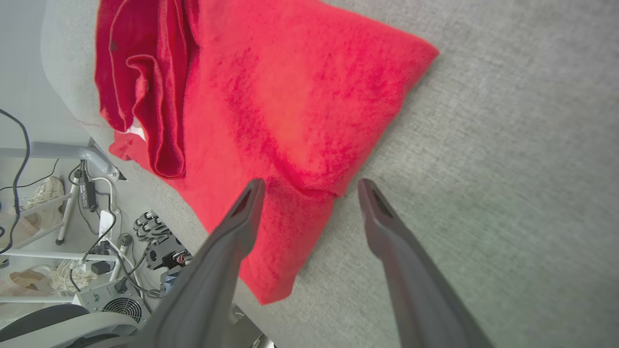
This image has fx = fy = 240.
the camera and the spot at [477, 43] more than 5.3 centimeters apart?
Yes.
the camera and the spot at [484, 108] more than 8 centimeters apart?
Yes.
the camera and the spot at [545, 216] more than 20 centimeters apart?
No.
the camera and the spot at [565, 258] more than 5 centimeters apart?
Yes.
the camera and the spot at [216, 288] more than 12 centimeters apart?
No.
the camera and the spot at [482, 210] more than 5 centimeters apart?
Yes.
